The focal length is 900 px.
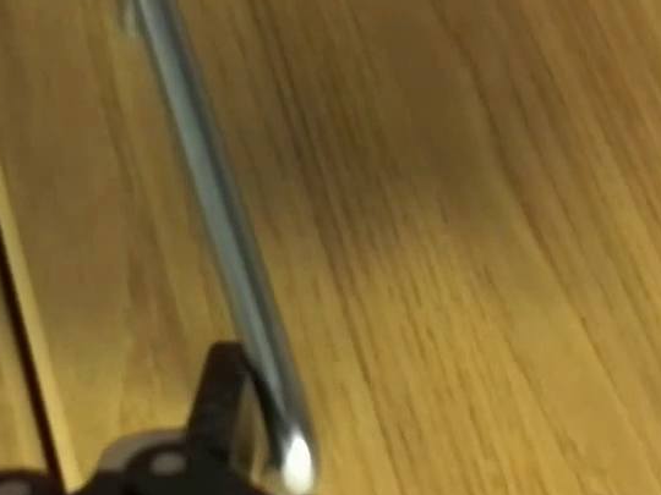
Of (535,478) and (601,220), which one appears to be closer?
(535,478)

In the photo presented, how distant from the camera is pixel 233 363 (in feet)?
0.469

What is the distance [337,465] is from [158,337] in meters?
0.042

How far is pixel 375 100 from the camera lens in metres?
0.198

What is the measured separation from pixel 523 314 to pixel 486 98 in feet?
0.166

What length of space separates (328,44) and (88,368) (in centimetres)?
8.8

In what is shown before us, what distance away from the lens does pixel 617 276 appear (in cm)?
19.5

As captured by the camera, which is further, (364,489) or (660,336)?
(660,336)

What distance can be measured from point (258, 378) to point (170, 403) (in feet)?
0.084

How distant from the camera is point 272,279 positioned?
180 millimetres

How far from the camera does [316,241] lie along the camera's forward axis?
185mm

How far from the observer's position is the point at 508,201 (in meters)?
0.196

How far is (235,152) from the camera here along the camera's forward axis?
0.188 metres

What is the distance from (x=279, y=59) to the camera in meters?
0.197

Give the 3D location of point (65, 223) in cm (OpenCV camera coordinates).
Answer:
(-5.2, -0.5, 17.6)

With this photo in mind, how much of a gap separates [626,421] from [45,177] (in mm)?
127

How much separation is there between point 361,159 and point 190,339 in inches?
2.11

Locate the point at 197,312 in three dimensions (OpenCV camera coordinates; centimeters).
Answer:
(-2.6, 1.3, 17.4)

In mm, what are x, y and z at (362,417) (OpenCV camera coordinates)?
(6, 33, 174)

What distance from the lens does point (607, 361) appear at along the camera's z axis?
0.188 metres
